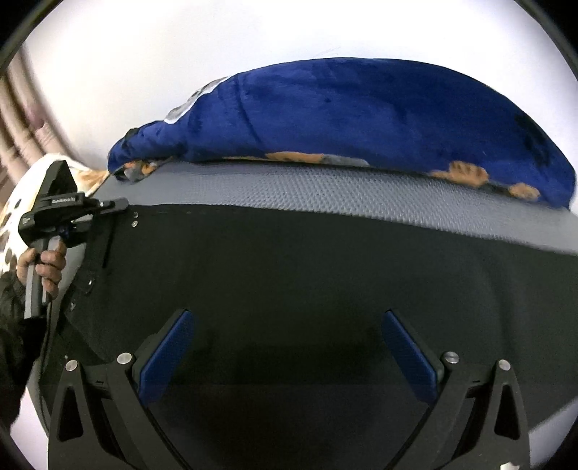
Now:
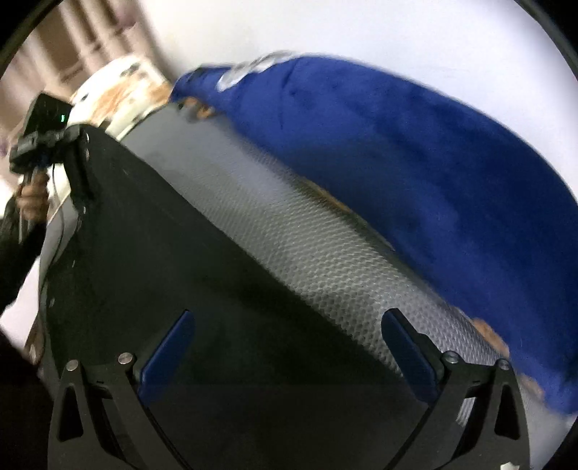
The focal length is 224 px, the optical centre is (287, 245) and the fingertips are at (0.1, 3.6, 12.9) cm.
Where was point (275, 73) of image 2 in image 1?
[223, 89]
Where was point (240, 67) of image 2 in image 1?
[179, 106]
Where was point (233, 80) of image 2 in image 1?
[183, 111]
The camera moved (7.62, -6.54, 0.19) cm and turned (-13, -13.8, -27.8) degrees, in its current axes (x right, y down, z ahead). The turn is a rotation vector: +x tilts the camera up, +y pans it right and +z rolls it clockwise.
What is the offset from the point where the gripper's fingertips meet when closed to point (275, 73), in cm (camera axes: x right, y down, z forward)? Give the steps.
Same point in image 1: (223, 89)
Lens distortion: too large to triangulate
Estimated depth ≈ 14.1 cm
Right of the camera ≈ -1.0 cm
Down from the camera ≈ -13.9 cm
Offset = (right, down, depth) - fingertips = (-1.0, -13.9, 14.1) - (0.1, 3.6, 12.9) = (-1.1, -17.5, 1.2) cm
Would the fingertips close on that exact spot? no
